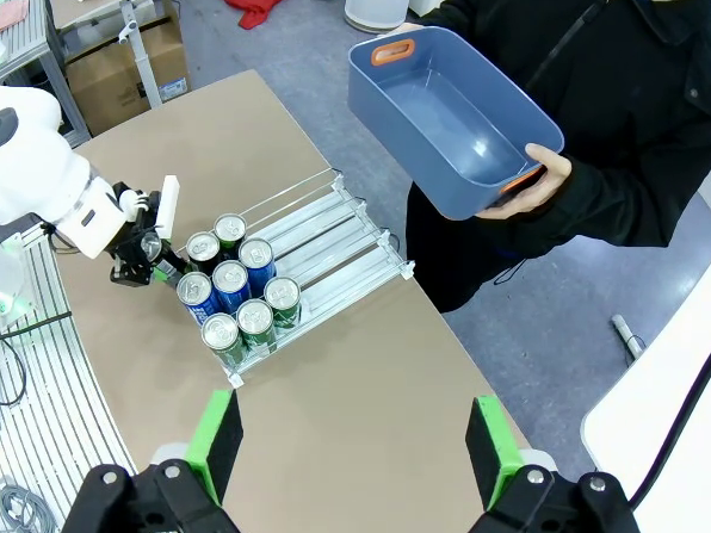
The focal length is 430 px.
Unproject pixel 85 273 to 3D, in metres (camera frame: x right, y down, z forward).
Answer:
(-0.521, 0.009, 0.716)

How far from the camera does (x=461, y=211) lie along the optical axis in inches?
21.16

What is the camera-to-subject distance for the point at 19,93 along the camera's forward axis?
0.342 m

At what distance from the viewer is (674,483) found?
0.674m

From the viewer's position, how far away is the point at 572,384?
5.619 ft

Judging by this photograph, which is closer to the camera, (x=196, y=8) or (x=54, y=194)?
(x=54, y=194)

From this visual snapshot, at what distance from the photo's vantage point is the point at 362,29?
241.2 centimetres

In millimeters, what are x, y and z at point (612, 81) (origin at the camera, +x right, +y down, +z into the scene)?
(371, -271, 504)

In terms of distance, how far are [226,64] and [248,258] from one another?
6.641ft

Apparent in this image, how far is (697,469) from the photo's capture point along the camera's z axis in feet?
2.264

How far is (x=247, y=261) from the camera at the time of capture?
2.020 ft

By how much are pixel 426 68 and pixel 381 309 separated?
1.390ft

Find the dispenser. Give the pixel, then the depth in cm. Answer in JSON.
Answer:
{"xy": [326, 230], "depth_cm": 80.9}

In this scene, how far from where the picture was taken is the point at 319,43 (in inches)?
91.99

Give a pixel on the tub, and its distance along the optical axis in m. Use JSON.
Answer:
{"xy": [451, 113], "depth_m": 0.637}

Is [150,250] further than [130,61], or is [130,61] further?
[130,61]

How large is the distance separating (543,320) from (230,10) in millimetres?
2660

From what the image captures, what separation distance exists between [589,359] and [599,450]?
4.078 ft

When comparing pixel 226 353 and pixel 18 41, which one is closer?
pixel 226 353
